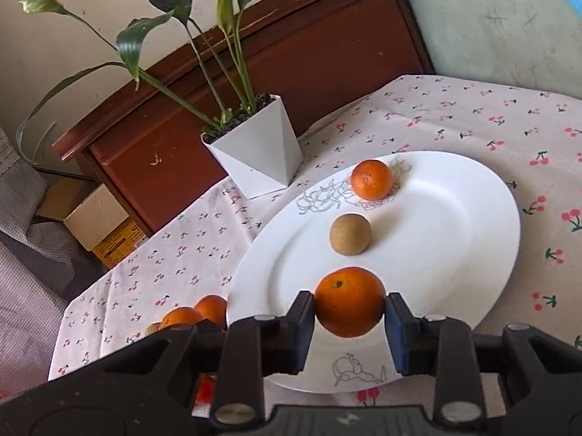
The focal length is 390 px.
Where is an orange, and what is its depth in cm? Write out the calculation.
Pixel: (351, 293)
Edges: (349, 267), (349, 337)
Span in the image = 337 - 267 = 70 px
Real span: about 2.5 cm
Depth = focal length * real span / span in the image = 390 * 2.5 / 70 = 13.9 cm
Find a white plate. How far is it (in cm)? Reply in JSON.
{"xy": [445, 230], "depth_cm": 23.7}
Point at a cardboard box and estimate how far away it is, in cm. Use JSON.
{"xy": [99, 223], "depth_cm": 51.4}
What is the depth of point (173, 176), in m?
0.43
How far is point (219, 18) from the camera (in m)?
0.31
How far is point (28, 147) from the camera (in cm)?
63.3
